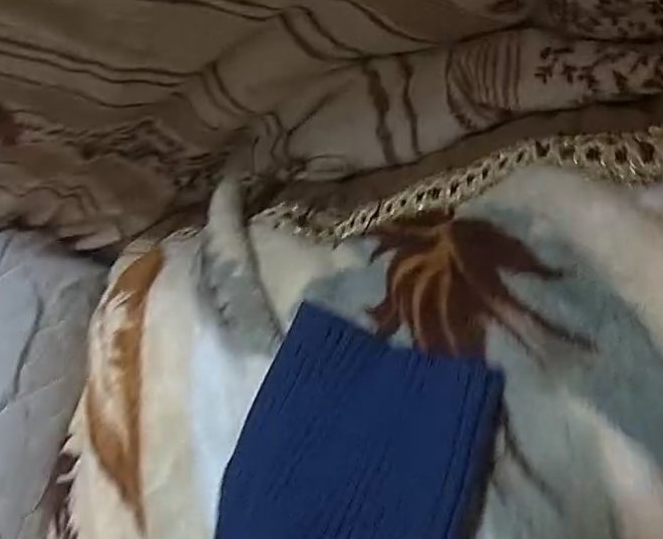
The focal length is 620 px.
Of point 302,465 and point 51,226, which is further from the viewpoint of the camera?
point 51,226

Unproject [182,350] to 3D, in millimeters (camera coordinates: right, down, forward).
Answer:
(-61, 32, 247)

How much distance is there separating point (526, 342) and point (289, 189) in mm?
124

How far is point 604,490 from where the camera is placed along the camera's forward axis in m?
0.09

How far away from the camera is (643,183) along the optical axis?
4.20 inches

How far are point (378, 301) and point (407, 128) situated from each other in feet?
0.23

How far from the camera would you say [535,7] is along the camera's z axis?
0.15 m

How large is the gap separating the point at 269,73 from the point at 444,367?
149mm

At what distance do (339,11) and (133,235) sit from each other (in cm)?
25.6

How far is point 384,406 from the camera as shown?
13.3 cm

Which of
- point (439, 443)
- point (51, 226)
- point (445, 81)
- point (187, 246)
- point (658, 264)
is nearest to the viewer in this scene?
point (658, 264)

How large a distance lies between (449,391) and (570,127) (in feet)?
0.23

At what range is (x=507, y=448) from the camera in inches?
4.45

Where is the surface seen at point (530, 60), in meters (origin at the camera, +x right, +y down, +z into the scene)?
(0.052, -0.059, 0.155)

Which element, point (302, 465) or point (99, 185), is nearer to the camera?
point (302, 465)

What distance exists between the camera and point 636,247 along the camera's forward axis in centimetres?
10.3

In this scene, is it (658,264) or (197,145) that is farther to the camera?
(197,145)

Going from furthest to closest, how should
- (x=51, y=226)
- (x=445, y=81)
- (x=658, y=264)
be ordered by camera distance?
1. (x=51, y=226)
2. (x=445, y=81)
3. (x=658, y=264)

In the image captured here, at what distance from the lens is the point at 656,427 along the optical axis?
0.09m

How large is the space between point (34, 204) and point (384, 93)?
274 mm

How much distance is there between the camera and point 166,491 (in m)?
0.23

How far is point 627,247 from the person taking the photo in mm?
105

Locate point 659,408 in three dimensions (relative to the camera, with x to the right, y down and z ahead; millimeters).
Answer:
(54, 20, 90)
